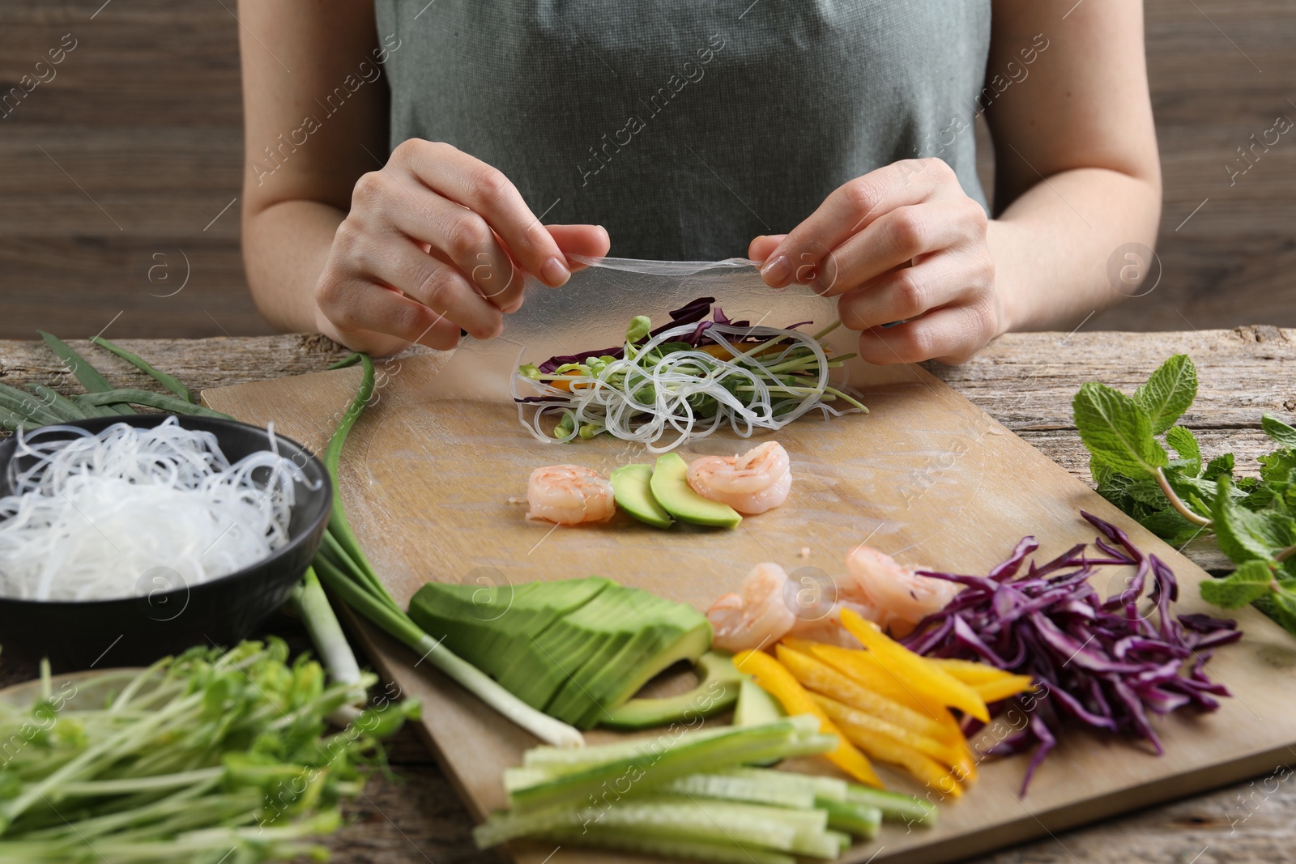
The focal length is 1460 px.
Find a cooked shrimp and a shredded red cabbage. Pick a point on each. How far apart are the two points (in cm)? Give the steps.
Cooked shrimp: at (893, 589), depth ≈ 55.9 cm
Shredded red cabbage: at (1081, 643), depth ≈ 53.6 cm
Gap in the image plane ≈ 6.7 cm
Depth gap = 55.9 − 53.6 = 2.3 cm
Straight-line distance = √(gap in the image plane² + depth gap²) = √(6.7² + 2.3²) = 7.1 cm
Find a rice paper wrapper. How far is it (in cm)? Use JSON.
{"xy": [615, 310], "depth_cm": 77.4}
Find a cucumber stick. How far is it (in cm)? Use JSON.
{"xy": [667, 762], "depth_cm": 47.4}
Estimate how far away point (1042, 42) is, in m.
0.899
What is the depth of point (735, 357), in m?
0.757
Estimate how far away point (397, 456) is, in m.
0.701
